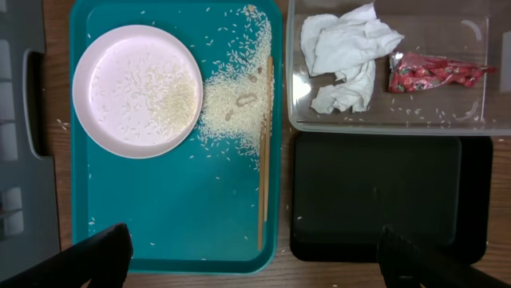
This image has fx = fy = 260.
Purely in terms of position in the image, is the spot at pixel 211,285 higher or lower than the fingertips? lower
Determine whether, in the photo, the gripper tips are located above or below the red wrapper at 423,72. below
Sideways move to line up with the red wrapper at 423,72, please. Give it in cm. right: 23.2 centimeters
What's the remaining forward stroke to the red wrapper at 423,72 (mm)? 290 millimeters
